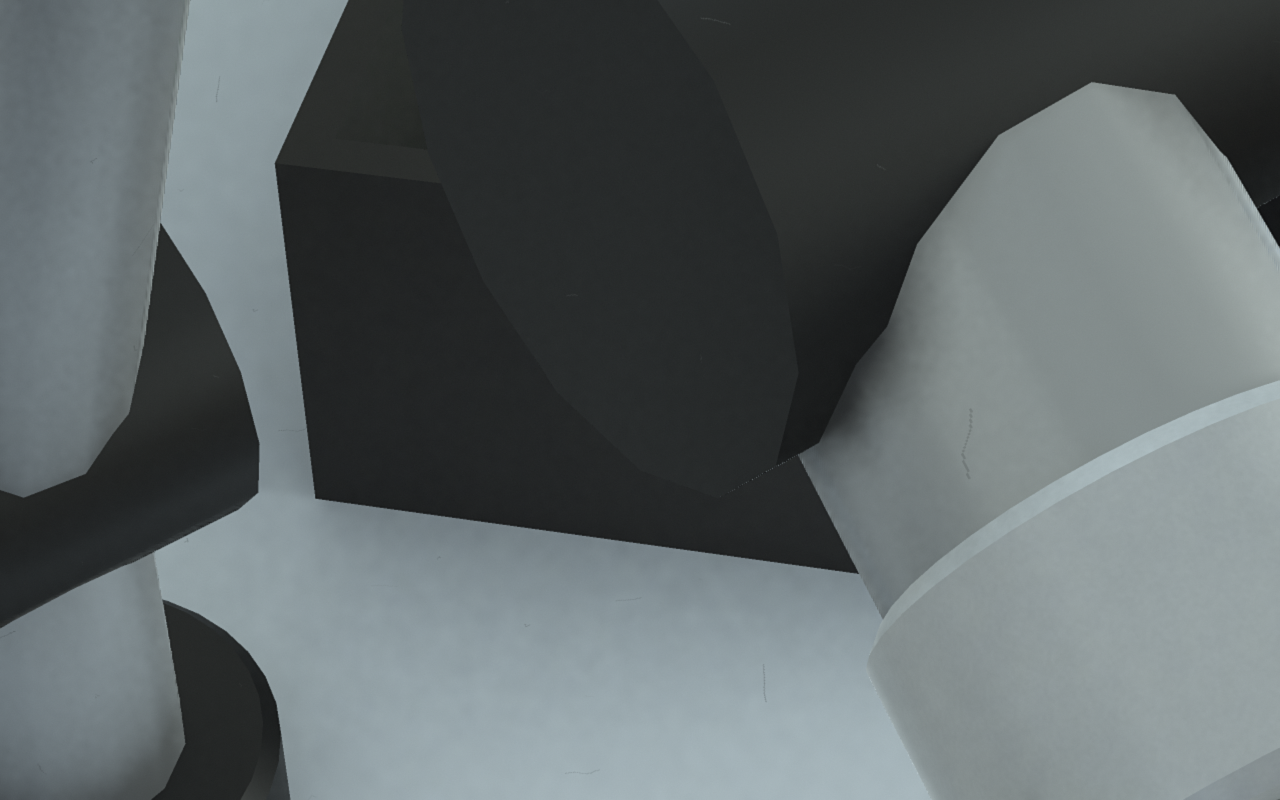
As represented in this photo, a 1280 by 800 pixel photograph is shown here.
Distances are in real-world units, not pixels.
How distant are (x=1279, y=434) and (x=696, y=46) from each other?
0.079m

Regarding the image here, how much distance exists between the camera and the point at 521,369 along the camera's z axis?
2.813 feet

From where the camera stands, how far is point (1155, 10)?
15.56 inches

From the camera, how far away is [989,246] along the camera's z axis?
15.05 inches

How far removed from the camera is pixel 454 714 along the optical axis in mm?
850

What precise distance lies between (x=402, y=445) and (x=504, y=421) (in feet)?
0.106

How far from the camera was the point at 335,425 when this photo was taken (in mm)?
887

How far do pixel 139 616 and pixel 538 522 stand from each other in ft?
0.558

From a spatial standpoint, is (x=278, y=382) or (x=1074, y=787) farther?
(x=278, y=382)

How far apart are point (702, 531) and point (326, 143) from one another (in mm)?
149

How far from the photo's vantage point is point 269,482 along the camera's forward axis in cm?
91.3

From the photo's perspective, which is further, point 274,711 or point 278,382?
point 278,382

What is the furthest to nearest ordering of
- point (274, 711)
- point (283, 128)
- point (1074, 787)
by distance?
point (283, 128)
point (274, 711)
point (1074, 787)

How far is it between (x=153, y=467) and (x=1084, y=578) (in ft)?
1.225

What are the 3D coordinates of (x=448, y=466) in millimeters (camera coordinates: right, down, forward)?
(-52, 18, 888)

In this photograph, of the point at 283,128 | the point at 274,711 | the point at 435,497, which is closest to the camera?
the point at 274,711

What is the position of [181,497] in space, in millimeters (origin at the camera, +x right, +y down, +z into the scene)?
(-100, 21, 716)

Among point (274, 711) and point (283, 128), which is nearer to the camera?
point (274, 711)

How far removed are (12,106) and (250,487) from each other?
18.4cm

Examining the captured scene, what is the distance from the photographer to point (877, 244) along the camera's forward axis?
0.381m

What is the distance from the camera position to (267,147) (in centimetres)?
102.1

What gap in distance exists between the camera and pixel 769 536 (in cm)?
88.1

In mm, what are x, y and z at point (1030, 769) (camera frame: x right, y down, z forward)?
(44, 42, 369)
